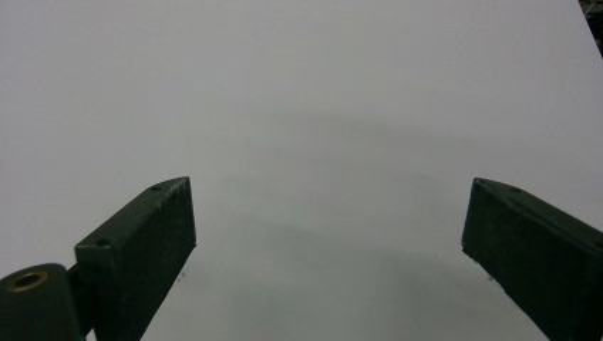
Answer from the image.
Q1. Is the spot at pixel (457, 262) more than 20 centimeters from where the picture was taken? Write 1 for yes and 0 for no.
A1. 0

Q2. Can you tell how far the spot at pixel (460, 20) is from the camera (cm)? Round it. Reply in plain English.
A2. In this image, the depth of the spot at pixel (460, 20) is roughly 22 centimeters.

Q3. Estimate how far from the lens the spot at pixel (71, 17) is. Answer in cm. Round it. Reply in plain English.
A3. From the lens, the spot at pixel (71, 17) is about 24 centimeters away.

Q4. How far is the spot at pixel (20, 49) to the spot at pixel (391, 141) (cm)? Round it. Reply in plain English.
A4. The segment joining the spot at pixel (20, 49) and the spot at pixel (391, 141) has a length of 26 centimeters.

